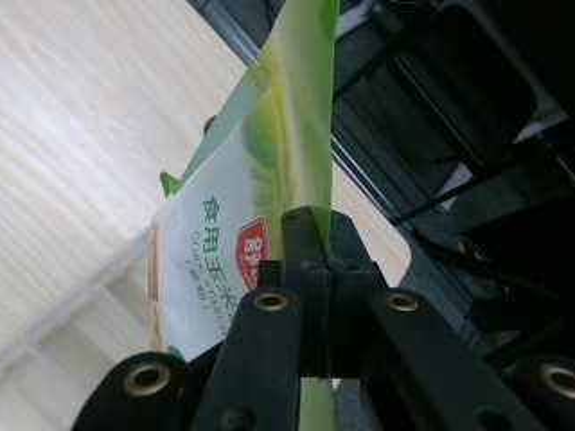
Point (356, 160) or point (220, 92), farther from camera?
Point (356, 160).

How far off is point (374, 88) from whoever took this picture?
About 156.7 cm.

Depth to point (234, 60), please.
About 44.4 cm.

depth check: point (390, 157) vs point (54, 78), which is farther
Point (390, 157).

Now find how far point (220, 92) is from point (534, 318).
About 121.8 cm.

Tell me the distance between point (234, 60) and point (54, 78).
About 18.8 cm.

